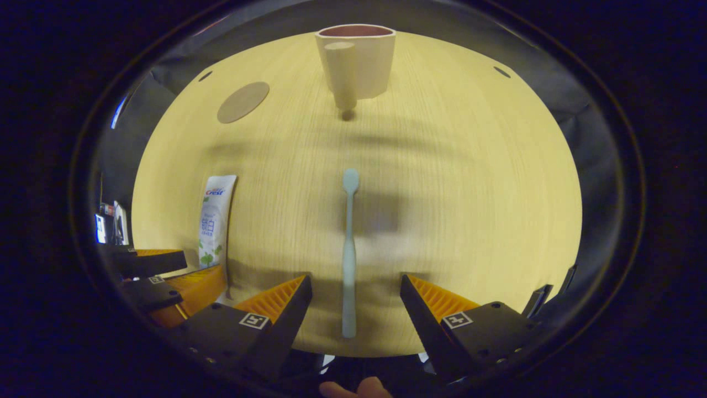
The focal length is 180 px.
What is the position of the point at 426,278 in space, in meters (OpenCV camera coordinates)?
(0.069, 0.082, 0.147)

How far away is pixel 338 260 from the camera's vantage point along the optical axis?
0.15 m

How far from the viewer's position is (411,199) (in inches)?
6.30

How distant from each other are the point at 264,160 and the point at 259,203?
0.05 meters

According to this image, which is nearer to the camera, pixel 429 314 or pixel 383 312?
pixel 429 314

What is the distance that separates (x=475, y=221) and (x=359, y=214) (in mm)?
123

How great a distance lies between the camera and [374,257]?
152 millimetres

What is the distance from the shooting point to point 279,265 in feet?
0.50

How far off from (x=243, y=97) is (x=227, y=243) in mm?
249

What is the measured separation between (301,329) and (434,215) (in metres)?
0.19

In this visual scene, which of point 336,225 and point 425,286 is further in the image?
point 336,225

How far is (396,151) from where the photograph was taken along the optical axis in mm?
168

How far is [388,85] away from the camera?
0.19m

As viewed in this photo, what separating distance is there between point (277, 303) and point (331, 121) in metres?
0.20

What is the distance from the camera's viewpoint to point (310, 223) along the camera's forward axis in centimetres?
15.9

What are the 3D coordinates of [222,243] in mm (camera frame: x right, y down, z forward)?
(-139, 47, 143)

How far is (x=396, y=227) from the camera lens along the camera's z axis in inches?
6.15

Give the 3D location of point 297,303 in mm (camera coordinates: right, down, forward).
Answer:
(-42, 84, 108)

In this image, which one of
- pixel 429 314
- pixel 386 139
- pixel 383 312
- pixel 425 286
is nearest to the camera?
pixel 429 314

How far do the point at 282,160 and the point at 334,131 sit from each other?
66mm

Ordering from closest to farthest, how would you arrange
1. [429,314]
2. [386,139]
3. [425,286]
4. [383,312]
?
[429,314], [425,286], [383,312], [386,139]

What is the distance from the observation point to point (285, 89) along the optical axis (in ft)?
0.62
